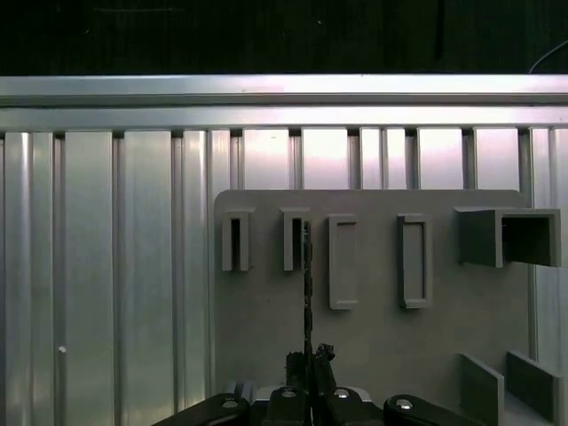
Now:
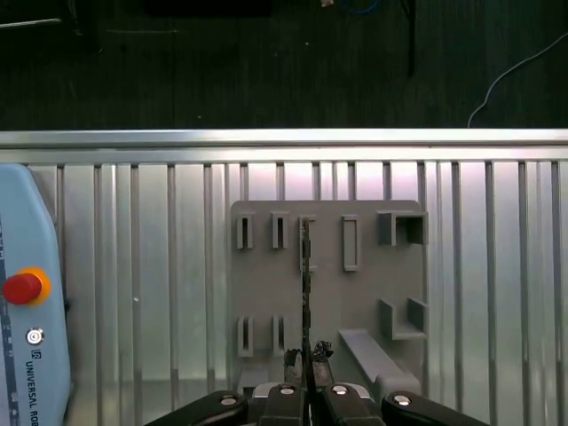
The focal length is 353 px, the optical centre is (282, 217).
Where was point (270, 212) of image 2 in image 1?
[279, 209]
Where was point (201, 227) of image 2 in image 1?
[167, 234]
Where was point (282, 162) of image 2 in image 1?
[299, 129]
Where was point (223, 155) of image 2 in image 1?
[203, 117]
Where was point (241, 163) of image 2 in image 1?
[233, 130]
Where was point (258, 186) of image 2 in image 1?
[260, 167]
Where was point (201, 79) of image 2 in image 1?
[199, 62]
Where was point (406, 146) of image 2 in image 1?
[498, 105]
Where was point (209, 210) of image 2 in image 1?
[180, 207]
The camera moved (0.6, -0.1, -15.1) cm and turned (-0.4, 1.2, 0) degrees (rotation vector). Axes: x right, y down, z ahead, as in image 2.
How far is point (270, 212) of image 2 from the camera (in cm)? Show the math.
Match in image 1: (279, 209)
Lens distortion: small
With the camera's turn undone = (279, 209) rotated by (0.4, -1.2, 0) degrees = (272, 207)
Parallax in y = 207 - 212 = -5 px, too small to triangulate
Depth ≈ 38.0 cm
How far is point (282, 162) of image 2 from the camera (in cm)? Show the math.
Match in image 1: (299, 129)
Lens distortion: small
With the camera's turn undone = (299, 129) rotated by (0.4, -1.2, 0) degrees = (292, 126)
Parallax in y = 126 - 162 = -36 px
Pixels from centre = 126 - 217 = -91 px
Depth = (focal length × move down - pixels from centre × move ahead) / parallax = (353 × (-0.1) - (-91) × (-15.1)) / (-36) = (-35.3 - 1374.1) / (-36) = -1409.4 / (-36) = 39.2 cm
